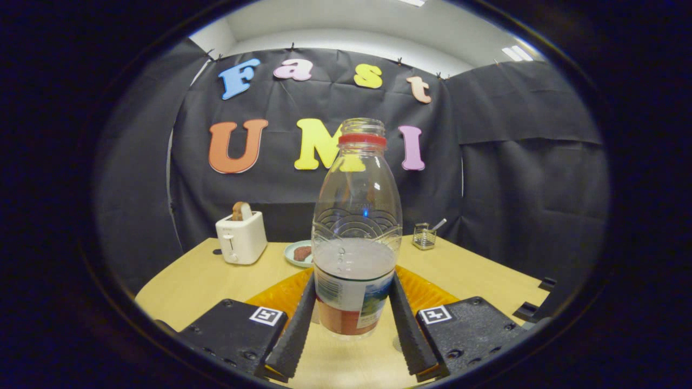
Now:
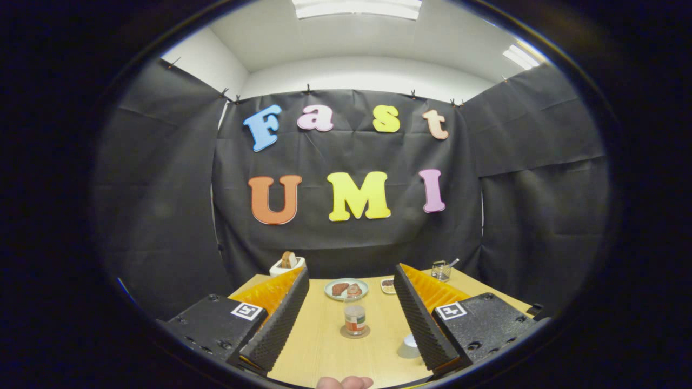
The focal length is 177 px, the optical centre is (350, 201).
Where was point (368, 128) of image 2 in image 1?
[348, 81]
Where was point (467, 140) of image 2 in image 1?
[450, 109]
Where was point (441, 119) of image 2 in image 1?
[425, 85]
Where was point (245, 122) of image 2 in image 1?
[221, 74]
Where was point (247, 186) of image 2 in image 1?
[208, 133]
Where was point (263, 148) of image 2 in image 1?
[232, 96]
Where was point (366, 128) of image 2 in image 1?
[346, 81]
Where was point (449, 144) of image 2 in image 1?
[431, 109]
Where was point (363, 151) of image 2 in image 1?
[339, 101]
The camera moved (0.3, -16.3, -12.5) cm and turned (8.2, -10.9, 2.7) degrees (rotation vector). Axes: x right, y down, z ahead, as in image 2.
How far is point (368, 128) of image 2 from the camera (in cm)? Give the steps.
In image 1: (348, 81)
Lens distortion: too large to triangulate
Depth ≈ 108.1 cm
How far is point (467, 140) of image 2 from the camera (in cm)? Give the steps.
In image 1: (450, 109)
Lens distortion: too large to triangulate
Depth ≈ 112.0 cm
